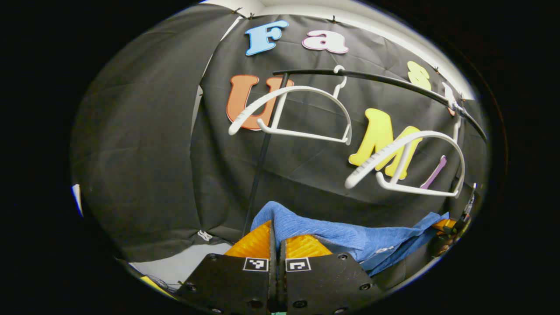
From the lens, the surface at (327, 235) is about 10.6 centimeters away.
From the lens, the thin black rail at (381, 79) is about 15.2 centimeters away.
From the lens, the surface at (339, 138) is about 50.5 centimeters away.
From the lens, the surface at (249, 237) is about 9.7 centimeters away.
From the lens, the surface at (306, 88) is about 16.4 centimeters away.
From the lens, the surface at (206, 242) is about 86.3 centimeters away.
